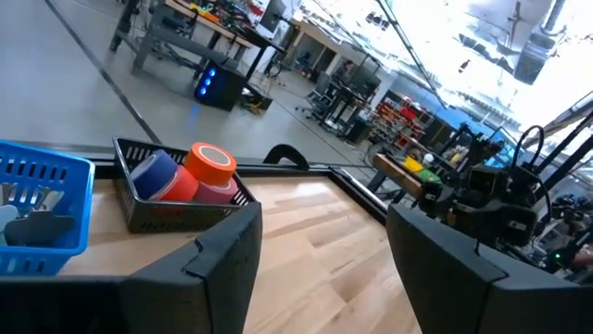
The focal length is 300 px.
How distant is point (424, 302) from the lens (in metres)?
0.080

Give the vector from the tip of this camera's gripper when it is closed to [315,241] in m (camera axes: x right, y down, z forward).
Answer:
(0.018, 0.102, 0.397)

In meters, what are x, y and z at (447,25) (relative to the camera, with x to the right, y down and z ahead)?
(2.064, -1.994, 4.118)

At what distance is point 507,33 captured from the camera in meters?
3.778

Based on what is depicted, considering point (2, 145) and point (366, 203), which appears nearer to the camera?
point (2, 145)

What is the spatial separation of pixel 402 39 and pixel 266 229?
15.449ft

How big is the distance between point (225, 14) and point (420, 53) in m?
2.828

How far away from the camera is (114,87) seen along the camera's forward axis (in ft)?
8.115

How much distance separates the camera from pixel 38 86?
1.900 meters

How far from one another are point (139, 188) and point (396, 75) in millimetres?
4612

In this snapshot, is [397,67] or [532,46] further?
[397,67]

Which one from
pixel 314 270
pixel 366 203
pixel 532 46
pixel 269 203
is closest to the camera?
pixel 314 270

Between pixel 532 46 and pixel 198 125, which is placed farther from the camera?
pixel 532 46

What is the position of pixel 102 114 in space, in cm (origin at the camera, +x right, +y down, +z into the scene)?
(-134.6, -37.6, 203.5)

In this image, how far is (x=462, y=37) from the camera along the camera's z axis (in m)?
4.115

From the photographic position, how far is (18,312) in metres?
0.035

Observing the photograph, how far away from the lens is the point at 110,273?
0.262 meters

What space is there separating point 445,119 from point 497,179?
413.4cm

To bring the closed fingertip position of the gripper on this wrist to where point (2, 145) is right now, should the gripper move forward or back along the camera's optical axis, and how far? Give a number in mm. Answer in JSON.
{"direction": "forward", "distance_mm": 125}

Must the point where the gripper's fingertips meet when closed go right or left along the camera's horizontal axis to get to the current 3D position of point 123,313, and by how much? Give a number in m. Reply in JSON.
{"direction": "left", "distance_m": 0.031}

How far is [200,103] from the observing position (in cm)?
328.8

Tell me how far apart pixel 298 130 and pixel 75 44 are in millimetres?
2702

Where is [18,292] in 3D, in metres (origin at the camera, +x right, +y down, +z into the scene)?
(-0.032, 0.014, 0.034)

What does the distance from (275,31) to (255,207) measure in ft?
14.310

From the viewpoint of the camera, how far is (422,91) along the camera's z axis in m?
4.335

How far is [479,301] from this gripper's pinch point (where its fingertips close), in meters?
0.056

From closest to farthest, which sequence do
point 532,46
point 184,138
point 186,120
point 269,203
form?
point 269,203, point 184,138, point 186,120, point 532,46
